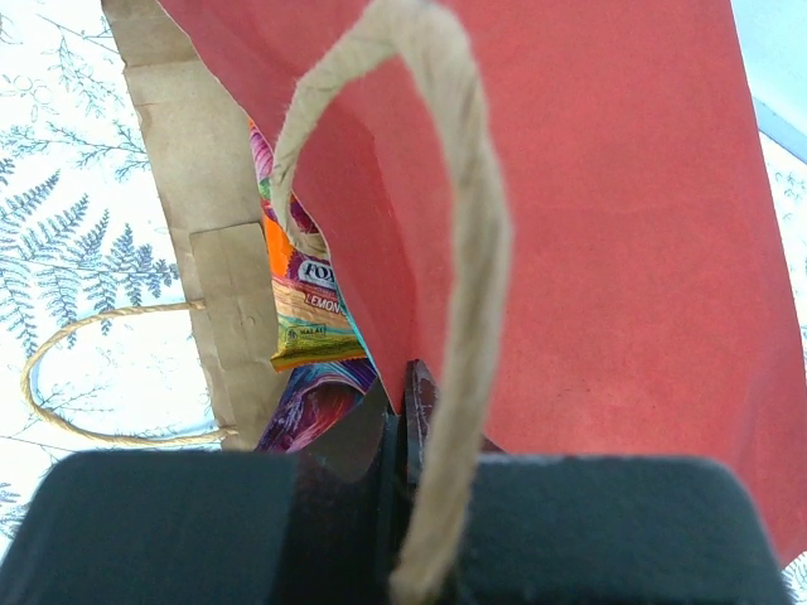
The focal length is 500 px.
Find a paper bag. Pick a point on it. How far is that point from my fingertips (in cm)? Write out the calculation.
Where the fingertips would meet: at (405, 370), depth ~ 14.9 cm
Paper bag: at (192, 120), depth ~ 27.9 cm
Forward = object depth - fingertip depth = 27.9 - 14.9 = 13.0 cm
Right of the fingertips ~ -12.2 cm
Down from the fingertips ~ -12.6 cm
Distance = sqrt(forward**2 + right**2 + down**2) = sqrt(13.0**2 + (-12.2)**2 + (-12.6)**2) = 21.8 cm
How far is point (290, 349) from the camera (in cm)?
25.1
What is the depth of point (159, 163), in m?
0.274
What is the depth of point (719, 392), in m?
0.290
